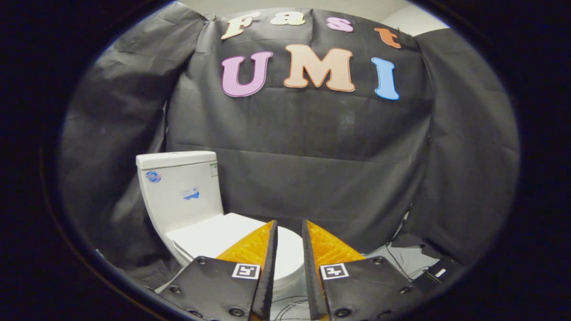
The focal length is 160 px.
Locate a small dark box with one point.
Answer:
(437,274)

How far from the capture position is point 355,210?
2.309 ft

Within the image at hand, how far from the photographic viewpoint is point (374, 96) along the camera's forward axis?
0.606m

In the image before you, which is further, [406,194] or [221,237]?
[406,194]

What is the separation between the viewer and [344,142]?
672 mm

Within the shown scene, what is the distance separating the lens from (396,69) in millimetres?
550

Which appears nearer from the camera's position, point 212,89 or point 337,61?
point 337,61

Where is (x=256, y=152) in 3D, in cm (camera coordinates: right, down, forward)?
(-13.8, -4.2, 72.5)

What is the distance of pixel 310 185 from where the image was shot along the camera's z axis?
0.723m

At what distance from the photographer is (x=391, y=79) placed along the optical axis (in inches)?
22.32

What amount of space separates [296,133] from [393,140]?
0.492 meters

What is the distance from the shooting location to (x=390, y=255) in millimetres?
619

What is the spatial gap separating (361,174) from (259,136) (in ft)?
1.728

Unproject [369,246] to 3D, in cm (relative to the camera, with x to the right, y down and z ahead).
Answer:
(50.6, 60.8, 72.4)

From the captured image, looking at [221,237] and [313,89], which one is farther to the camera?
[313,89]

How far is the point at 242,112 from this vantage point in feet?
2.311

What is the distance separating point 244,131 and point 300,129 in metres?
0.266

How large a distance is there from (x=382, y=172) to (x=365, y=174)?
0.333 feet
